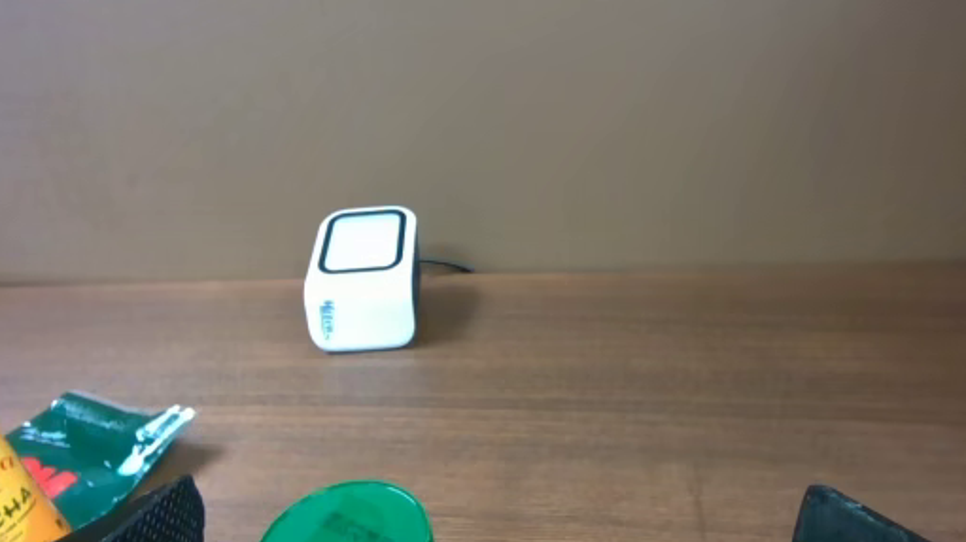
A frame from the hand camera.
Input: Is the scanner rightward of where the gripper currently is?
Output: Nope.
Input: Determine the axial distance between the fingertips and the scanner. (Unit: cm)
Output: 38.3 cm.
